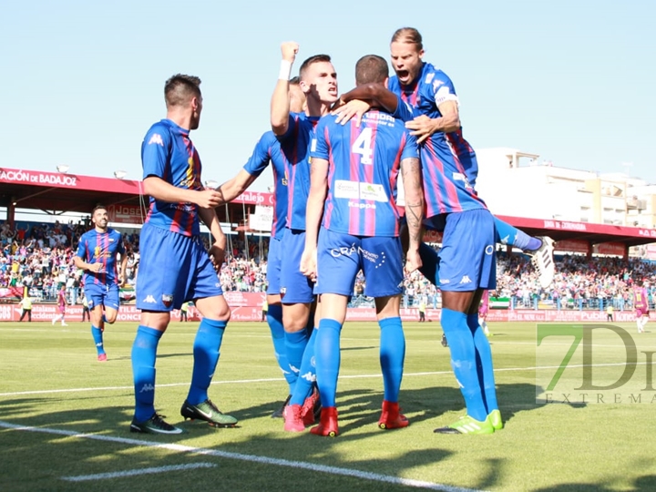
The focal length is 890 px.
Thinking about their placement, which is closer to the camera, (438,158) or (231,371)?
(438,158)

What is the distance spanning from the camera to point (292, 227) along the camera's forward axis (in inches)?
256

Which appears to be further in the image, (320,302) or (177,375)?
(177,375)

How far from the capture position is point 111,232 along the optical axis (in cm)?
1499

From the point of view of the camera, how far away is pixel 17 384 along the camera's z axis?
27.1 ft

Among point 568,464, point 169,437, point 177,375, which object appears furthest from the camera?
point 177,375

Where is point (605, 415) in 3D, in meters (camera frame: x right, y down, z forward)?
(1.97, 1.20, 6.26)

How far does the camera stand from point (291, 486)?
3.70 m

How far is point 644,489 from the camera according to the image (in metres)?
3.69

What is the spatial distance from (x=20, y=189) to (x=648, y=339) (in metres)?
33.5

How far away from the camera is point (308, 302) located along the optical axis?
20.9 ft

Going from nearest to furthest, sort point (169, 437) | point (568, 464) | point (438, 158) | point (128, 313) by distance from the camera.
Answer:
1. point (568, 464)
2. point (169, 437)
3. point (438, 158)
4. point (128, 313)

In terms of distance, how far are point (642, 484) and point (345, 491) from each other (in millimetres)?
1304

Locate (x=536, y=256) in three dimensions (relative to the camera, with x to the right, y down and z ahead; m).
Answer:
(1.64, 0.08, 6.94)

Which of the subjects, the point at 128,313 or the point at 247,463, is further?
the point at 128,313

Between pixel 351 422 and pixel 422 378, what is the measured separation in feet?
12.4

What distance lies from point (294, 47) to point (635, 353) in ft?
32.9

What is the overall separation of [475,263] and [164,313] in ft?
6.80

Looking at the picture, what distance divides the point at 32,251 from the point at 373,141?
4095 cm

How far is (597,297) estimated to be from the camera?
60.0m

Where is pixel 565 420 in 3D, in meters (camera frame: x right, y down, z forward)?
(1.61, 1.18, 5.96)

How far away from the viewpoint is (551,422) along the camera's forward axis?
5.89 meters

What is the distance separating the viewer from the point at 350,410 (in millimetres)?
6732
